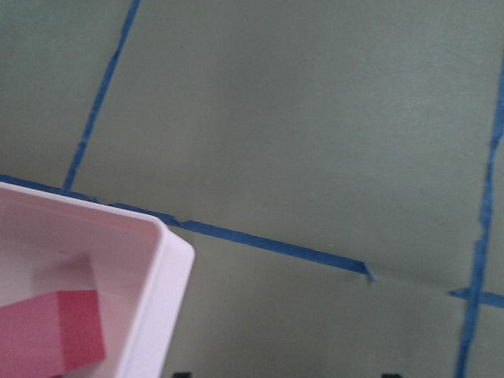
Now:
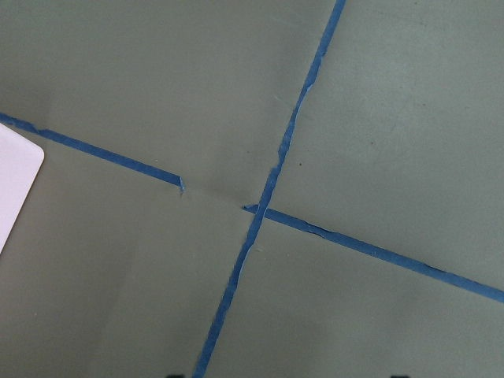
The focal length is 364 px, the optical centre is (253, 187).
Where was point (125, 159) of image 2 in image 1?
[291, 247]
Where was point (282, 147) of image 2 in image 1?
[483, 214]
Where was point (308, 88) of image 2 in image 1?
[499, 140]
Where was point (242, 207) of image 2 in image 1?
[449, 293]
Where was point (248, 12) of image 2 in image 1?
[403, 59]
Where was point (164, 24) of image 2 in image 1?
[305, 85]
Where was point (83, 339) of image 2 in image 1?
out of view
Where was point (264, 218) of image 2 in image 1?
[481, 304]
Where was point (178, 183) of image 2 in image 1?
[363, 271]
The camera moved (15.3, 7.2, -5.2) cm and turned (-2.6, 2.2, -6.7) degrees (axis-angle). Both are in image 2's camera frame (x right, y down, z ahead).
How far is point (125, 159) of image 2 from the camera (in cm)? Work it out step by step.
Match in image 1: (291, 247)
Lens distortion: small
Corrected for the turn = (291, 247) rotated by (2.6, -2.2, 6.7) degrees = (271, 233)
Disparity in x = 271 − 125 = 146 px
Pixels from centre = 271 − 253 = 18 px
Depth = (focal length × move right − pixels from centre × move ahead) ÷ disparity = (364 × 15.3 − 18 × (-5.2)) ÷ 146 = (5569.2 − (-93.6)) ÷ 146 = 5662.8 ÷ 146 = 38.8 cm
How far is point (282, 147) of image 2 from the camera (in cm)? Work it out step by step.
Match in image 1: (483, 214)
Lens distortion: small
Corrected for the turn = (483, 214) rotated by (2.6, -2.2, 6.7) degrees = (459, 222)
Disparity in x = 459 − 282 = 177 px
Pixels from centre = 459 − 253 = 206 px
Depth = (focal length × move right − pixels from centre × move ahead) ÷ disparity = (364 × 15.3 − 206 × (-5.2)) ÷ 177 = (5569.2 − (-1071.2)) ÷ 177 = 6640.4 ÷ 177 = 37.5 cm
